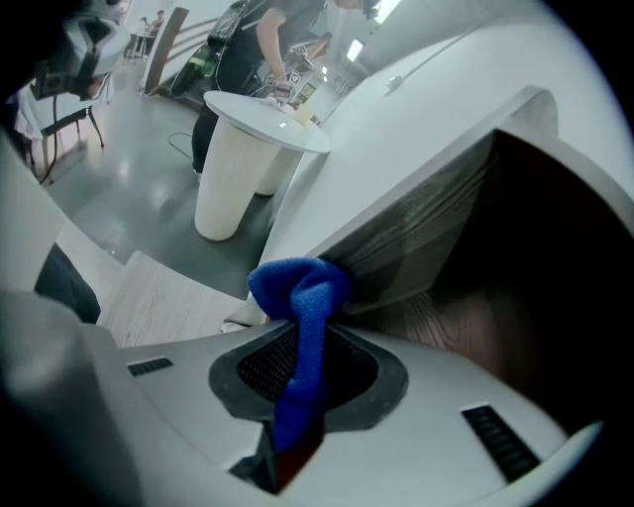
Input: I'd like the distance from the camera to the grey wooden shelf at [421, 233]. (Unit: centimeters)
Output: About 8.4 cm.
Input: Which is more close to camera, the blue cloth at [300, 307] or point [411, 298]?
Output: The blue cloth at [300, 307].
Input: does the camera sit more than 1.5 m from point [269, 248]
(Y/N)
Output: N.
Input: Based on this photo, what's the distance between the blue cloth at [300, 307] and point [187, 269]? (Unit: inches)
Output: About 36.3 in.
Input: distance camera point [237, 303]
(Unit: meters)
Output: About 0.400 m.
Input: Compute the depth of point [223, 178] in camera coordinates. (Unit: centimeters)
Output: About 54.0 cm.
